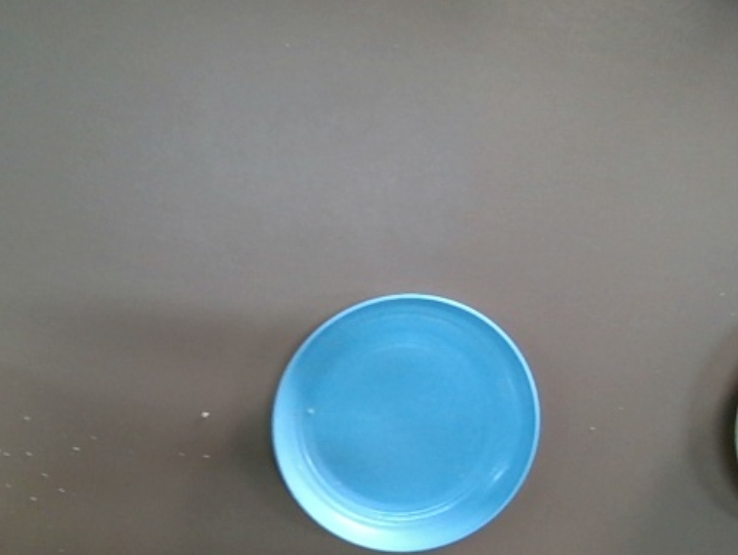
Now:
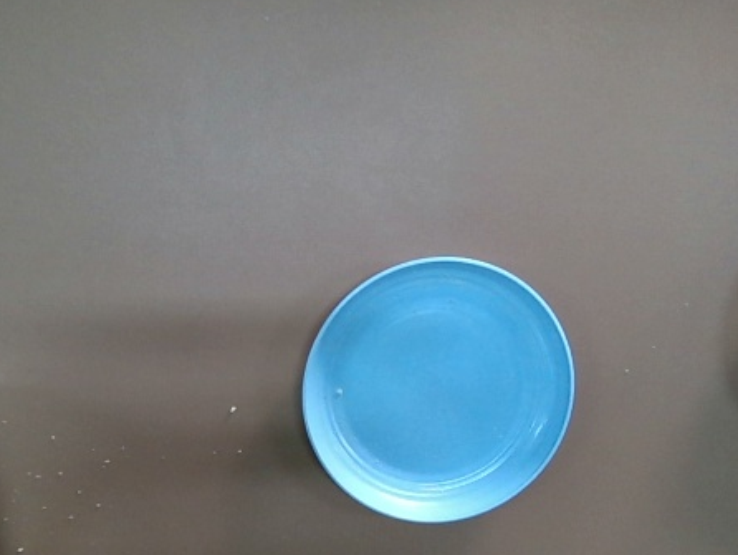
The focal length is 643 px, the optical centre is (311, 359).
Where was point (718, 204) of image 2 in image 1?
[699, 280]
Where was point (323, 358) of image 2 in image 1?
[299, 376]
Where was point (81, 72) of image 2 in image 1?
[103, 71]
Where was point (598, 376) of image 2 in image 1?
[563, 430]
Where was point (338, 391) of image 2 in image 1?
[309, 411]
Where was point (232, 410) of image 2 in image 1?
[204, 415]
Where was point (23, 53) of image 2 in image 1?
[49, 47]
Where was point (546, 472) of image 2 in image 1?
[502, 517]
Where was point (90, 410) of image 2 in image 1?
[66, 396]
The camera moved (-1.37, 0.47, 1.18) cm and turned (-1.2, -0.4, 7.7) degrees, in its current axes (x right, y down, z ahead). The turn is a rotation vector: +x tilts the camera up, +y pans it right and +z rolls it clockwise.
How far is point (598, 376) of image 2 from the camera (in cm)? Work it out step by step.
Same point in image 1: (563, 430)
Lens distortion: small
Corrected for the turn = (563, 430) rotated by (1.2, 0.4, -7.7) degrees = (574, 382)
Shift in x = 574 − 598 = -24 px
Pixels from centre = 574 − 311 = 263 px
Depth = (focal length × move right − pixels from centre × move ahead) ÷ shift = (643 × (-1.37) − 263 × 1.18) ÷ (-24) = (-880.91 − 310.34) ÷ (-24) = -1191.25 ÷ (-24) = 49.6 cm
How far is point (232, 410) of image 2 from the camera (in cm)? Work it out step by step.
Same point in image 1: (204, 415)
Lens distortion: small
Corrected for the turn = (204, 415) rotated by (1.2, 0.4, -7.7) degrees = (216, 415)
Shift in x = 216 − 232 = -16 px
Pixels from centre = 216 − 311 = -95 px
Depth = (focal length × move right − pixels from centre × move ahead) ÷ shift = (643 × (-1.37) − (-95) × 1.18) ÷ (-16) = (-880.91 − (-112.1)) ÷ (-16) = -768.81 ÷ (-16) = 48.1 cm
